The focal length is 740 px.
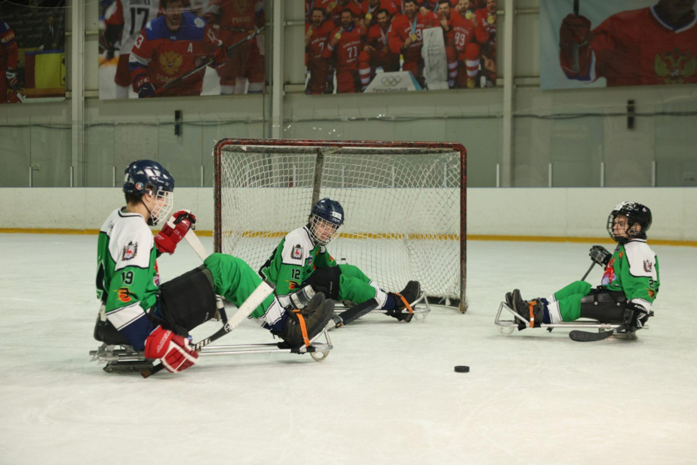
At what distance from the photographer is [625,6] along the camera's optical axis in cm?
1123

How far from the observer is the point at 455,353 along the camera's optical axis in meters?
3.27

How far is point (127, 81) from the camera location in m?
13.6

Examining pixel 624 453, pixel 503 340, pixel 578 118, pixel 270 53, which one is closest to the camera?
pixel 624 453

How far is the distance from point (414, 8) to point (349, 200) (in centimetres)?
475

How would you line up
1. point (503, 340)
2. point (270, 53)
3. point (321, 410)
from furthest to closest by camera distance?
point (270, 53)
point (503, 340)
point (321, 410)

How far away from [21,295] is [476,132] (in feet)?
24.4

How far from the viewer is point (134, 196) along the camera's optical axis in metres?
2.62

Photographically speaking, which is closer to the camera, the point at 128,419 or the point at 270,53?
the point at 128,419

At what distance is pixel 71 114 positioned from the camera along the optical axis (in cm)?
1404

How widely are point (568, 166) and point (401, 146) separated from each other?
249 inches

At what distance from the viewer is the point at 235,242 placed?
518 centimetres

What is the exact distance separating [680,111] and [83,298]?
8.22m

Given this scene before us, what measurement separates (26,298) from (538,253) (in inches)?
212

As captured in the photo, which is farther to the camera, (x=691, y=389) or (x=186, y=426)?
(x=691, y=389)

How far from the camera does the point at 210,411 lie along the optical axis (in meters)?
2.29

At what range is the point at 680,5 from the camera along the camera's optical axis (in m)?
10.9

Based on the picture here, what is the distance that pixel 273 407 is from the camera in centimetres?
234

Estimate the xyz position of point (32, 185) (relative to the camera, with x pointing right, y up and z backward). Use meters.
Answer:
(-5.03, 0.75, -11.75)

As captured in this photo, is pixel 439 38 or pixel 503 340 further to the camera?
pixel 439 38

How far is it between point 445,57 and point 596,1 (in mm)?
2426

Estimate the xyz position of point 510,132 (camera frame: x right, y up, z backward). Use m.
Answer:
(2.42, 1.49, -10.98)

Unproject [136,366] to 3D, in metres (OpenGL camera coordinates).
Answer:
(-0.79, -0.50, -2.75)
